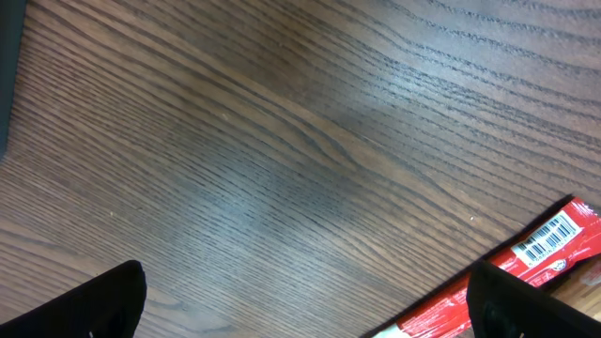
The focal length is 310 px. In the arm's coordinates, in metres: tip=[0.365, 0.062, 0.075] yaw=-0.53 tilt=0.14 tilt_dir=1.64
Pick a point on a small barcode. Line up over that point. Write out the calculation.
Small barcode: at (547, 239)
Where the gripper would land: (311, 181)
Error right in the picture ≈ 0.130 m
Error up in the picture ≈ -0.027 m
Picture right, in the arm's axes = (cos(yaw), sin(yaw)) = (cos(-0.53), sin(-0.53)) = (0.863, -0.506)
Picture up, in the arm's axes = (-sin(yaw), cos(yaw)) = (0.506, 0.863)
Move = error right × picture right + error up × picture up = 0.130 × (0.863, -0.506) + (-0.027) × (0.506, 0.863) = (0.099, -0.089) m
Target = tip + move = (0.365, 0.062) + (0.099, -0.089) = (0.464, -0.027) m
Distance to move = √(0.099² + (-0.089)²) = 0.133 m
Lined up to begin with (within 0.02 m)? 0.133 ≥ 0.02, so no
